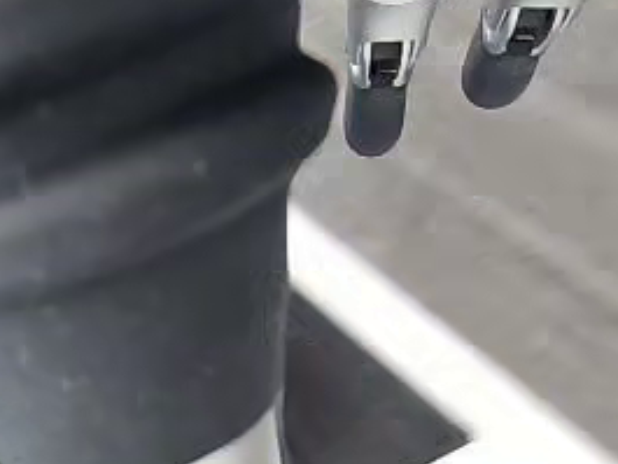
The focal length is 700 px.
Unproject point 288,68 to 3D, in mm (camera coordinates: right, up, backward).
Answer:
(-2, 13, -58)

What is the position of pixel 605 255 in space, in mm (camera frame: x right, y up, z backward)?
(202, -20, -551)

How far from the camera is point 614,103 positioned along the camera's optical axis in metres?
0.55

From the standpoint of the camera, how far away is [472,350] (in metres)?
0.59

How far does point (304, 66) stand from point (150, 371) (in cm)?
2.8

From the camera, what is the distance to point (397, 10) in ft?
0.57

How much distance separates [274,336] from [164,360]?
0.045ft

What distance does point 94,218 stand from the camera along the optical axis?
47mm

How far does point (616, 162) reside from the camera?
55.0 cm

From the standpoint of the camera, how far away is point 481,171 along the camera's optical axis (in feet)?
1.96

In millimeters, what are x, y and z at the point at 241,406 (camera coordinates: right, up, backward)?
(-6, -15, -60)

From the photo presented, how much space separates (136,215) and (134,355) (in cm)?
1.2

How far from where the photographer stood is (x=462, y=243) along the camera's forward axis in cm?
60.4

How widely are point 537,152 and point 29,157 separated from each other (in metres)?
0.56

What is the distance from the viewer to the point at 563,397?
22.11 inches

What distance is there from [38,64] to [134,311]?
1.9cm

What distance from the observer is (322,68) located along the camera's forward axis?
0.06 metres
